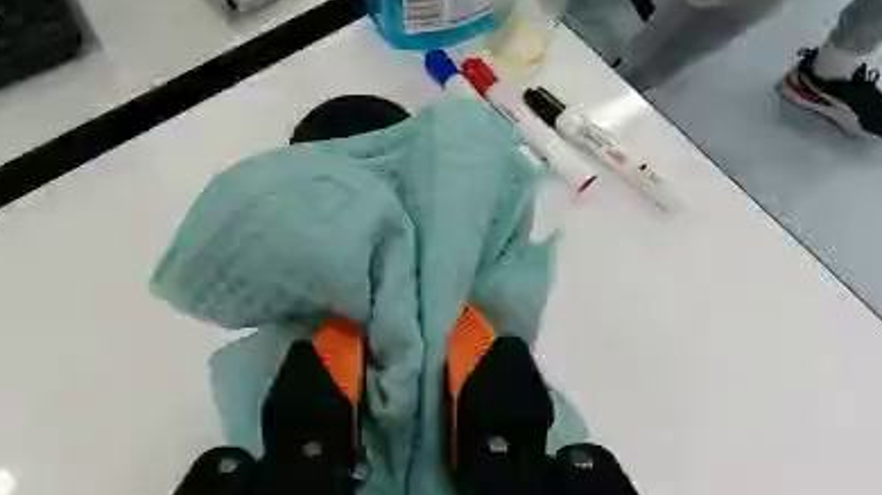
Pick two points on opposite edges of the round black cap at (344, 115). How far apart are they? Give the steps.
Real span ≈ 7.2 cm
Endpoints: (299, 122), (402, 108)
Apparent span = √((402 - 299)² + (122 - 108)²) = 104 px
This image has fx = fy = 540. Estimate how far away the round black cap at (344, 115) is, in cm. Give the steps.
Depth = focal length · real span / apparent span = 540 · 7.2 / 104 = 37.4 cm
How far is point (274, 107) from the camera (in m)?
0.379
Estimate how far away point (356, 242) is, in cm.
12.6
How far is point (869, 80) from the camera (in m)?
1.242
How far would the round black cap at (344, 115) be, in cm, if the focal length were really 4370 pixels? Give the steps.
Depth = focal length · real span / apparent span = 4370 · 7.2 / 104 = 302.5 cm
